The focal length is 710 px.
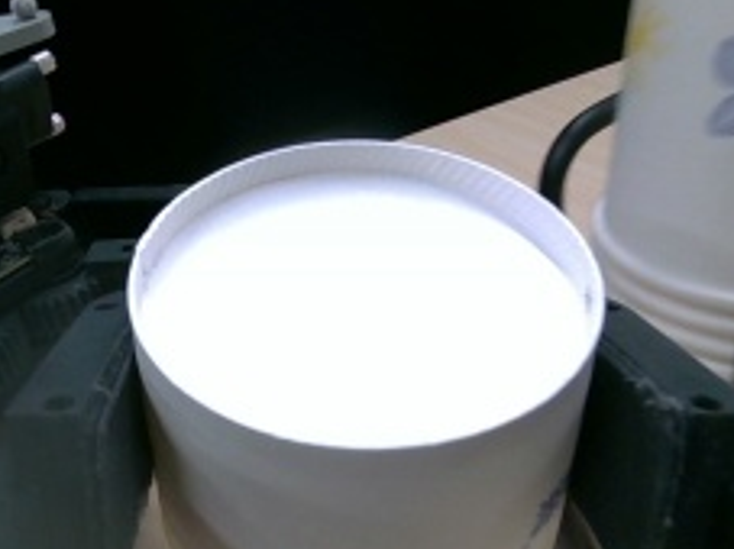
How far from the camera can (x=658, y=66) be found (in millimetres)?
135

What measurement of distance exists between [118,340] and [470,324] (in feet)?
0.137

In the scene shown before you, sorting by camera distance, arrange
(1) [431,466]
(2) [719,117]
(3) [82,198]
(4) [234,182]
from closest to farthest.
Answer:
1. (1) [431,466]
2. (4) [234,182]
3. (2) [719,117]
4. (3) [82,198]

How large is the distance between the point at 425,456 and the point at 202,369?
0.082 ft

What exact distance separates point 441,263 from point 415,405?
0.90 inches

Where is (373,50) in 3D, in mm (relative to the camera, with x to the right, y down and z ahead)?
(6, -274, 871)

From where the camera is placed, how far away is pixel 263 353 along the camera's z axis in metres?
0.076

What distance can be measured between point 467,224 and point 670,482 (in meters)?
0.039

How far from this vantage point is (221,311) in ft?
0.264

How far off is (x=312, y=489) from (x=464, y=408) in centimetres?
1.7

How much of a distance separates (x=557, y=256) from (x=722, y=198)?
0.185 ft

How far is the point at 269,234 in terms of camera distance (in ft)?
0.299

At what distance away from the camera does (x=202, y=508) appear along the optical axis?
3.06 inches

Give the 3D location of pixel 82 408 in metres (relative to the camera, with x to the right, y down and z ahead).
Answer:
(-0.029, 0.013, 0.068)

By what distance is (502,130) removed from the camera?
0.518 metres

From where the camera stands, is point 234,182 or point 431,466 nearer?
point 431,466

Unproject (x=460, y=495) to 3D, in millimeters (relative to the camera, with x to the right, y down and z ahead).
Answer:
(9, 22, 72)

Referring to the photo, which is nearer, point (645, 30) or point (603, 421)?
point (603, 421)

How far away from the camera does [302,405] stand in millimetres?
71

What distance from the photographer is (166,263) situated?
0.280 ft

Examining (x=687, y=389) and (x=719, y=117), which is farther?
(x=719, y=117)

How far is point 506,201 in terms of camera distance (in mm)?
96

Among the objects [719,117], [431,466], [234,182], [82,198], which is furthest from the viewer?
[82,198]
